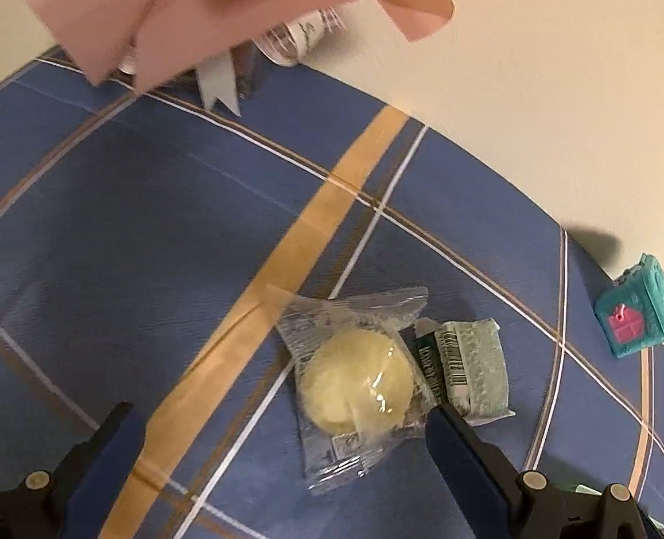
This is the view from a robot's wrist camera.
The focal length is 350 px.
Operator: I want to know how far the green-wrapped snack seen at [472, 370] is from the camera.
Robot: 19.0 cm or so.
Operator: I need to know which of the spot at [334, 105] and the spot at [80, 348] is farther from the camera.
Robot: The spot at [334, 105], by depth.
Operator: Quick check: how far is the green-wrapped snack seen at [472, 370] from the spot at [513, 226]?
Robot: approx 17.9 cm
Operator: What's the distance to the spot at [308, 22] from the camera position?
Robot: Maybe 17.6 cm.
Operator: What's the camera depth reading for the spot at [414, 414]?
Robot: 16.8 cm from the camera.
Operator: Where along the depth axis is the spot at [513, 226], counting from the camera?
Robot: Close to 30.6 cm.
